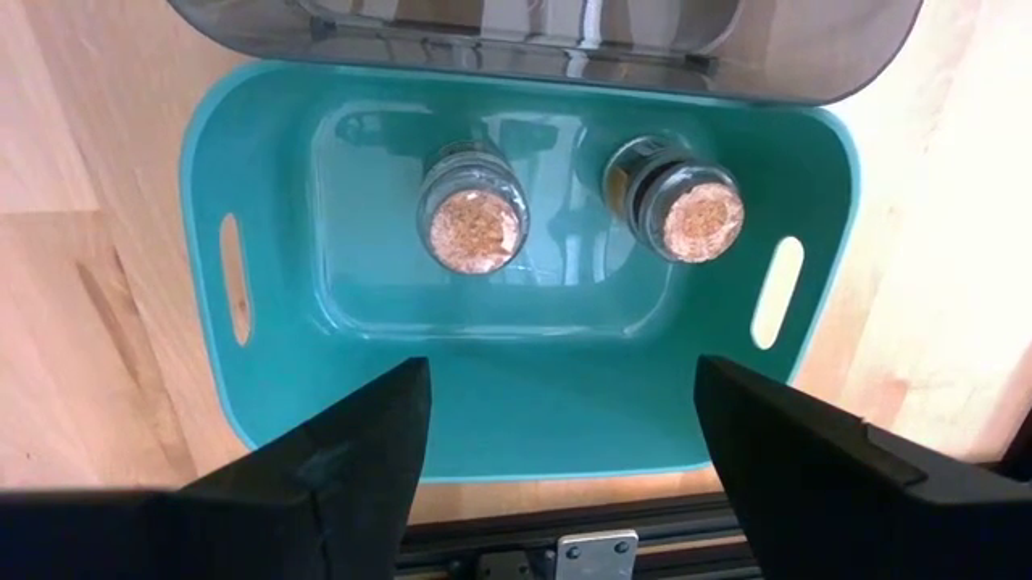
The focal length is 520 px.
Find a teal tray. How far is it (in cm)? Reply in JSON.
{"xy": [531, 401], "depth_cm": 23.7}
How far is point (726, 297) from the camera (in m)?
0.233
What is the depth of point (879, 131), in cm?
24.9
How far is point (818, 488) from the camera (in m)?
0.069
